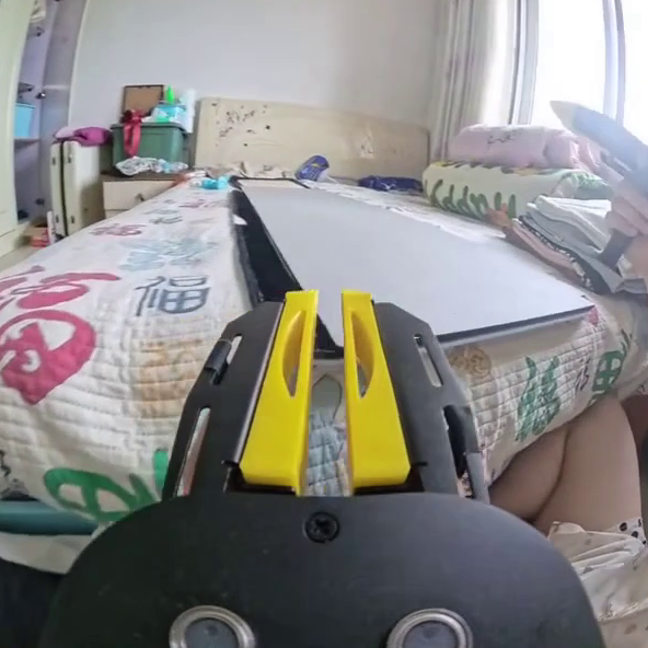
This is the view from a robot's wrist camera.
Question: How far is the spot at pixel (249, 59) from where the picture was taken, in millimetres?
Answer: Maybe 2491 millimetres.

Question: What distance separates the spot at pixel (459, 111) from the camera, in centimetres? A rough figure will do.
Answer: 266 centimetres.

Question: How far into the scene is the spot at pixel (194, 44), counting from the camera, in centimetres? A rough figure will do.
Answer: The spot at pixel (194, 44) sits about 226 centimetres away.

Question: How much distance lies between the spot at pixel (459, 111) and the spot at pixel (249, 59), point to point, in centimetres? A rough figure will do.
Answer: Estimated: 239 centimetres.

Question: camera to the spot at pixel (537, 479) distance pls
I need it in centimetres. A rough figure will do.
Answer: Around 62 centimetres.

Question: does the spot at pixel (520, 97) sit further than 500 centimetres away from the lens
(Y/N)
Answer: N

